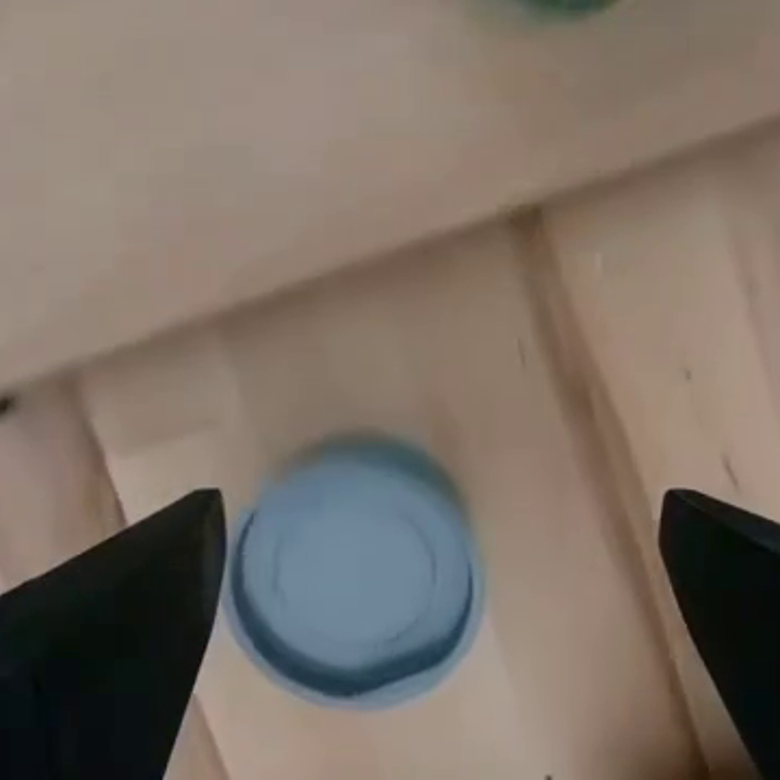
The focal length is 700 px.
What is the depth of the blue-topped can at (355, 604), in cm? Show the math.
True size ≈ 6.9 cm
Opposite edges: (355, 436), (355, 703)
Apparent size = 703 - 436 = 267 px
Depth = focal length × true size / apparent size = 700 × 6.9 / 267 = 18.1 cm
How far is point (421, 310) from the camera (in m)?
0.193
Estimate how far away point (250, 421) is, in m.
0.200
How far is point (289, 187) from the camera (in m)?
0.147
